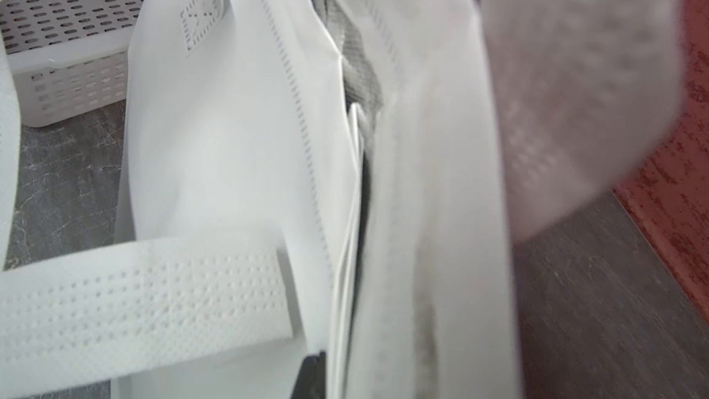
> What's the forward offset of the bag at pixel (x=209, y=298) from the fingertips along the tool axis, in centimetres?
Roughly 0.5 centimetres ahead of the tips.
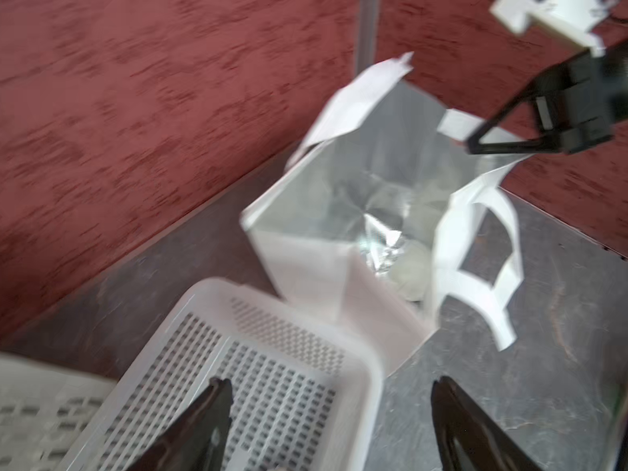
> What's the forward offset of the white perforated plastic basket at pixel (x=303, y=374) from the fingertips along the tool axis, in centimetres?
Roughly 20.5 centimetres ahead of the tips.
